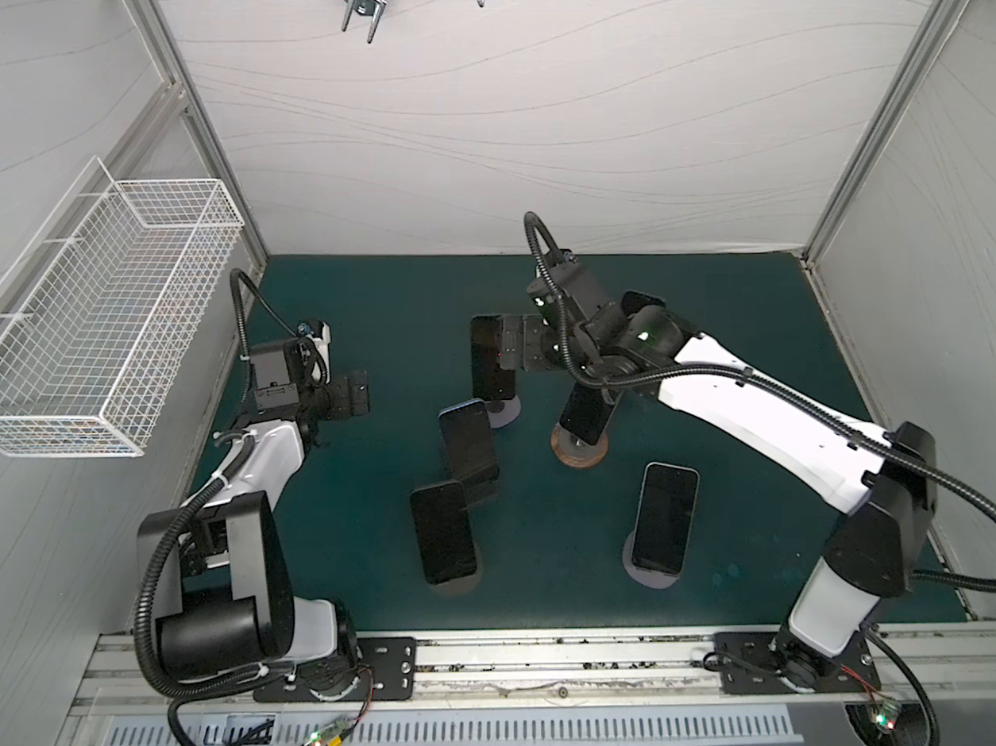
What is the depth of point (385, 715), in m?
0.72
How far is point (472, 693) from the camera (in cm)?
74.2
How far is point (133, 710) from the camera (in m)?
0.73
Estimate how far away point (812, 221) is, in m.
1.24
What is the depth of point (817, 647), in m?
0.63
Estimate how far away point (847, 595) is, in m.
0.55
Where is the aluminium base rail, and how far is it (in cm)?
(894, 668), 73.4 cm
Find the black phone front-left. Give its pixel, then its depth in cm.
(445, 535), 77.6 cm
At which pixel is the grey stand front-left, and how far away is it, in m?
(455, 588), 0.807 m
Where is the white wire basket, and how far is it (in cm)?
(88, 337), 70.4 cm
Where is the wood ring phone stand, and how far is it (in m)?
(573, 451), 0.950 m
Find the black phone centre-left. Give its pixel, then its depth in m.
(467, 436), 0.822 m
